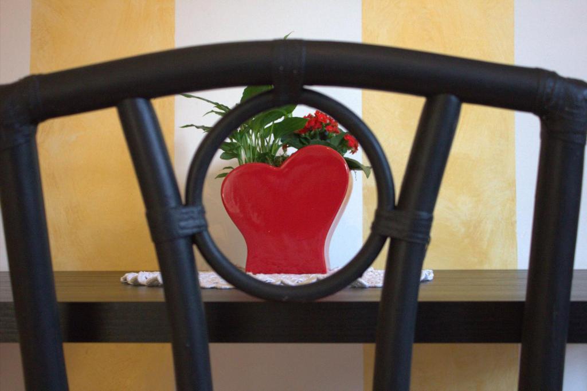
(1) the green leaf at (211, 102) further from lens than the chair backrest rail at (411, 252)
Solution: Yes
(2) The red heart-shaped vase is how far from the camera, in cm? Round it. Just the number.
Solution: 107
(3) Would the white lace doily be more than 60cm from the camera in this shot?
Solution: Yes
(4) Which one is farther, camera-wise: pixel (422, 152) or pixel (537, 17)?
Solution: pixel (537, 17)
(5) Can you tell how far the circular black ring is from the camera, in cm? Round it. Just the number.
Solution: 70
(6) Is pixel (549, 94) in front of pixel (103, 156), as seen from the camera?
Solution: Yes
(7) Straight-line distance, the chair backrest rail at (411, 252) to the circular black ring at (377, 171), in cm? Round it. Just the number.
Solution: 7
